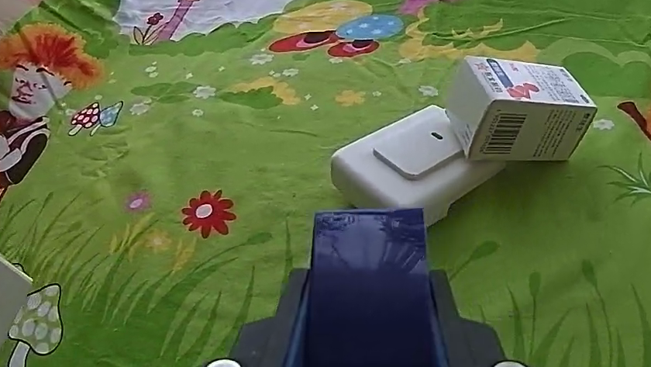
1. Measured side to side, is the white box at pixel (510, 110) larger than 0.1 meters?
No
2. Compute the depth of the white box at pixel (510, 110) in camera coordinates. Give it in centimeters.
About 22.3 centimeters from the camera.
